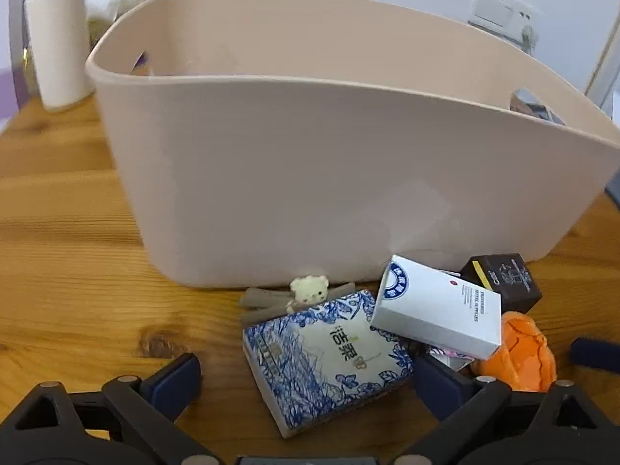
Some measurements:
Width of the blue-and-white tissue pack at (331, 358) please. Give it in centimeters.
5.8 cm
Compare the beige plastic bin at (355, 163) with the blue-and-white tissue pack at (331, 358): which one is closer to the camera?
the beige plastic bin
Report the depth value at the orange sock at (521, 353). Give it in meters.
0.152 m
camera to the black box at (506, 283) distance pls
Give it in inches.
6.9 in
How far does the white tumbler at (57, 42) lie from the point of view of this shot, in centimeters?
23.2 cm
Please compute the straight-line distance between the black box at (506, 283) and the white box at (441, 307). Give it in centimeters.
5.6 cm
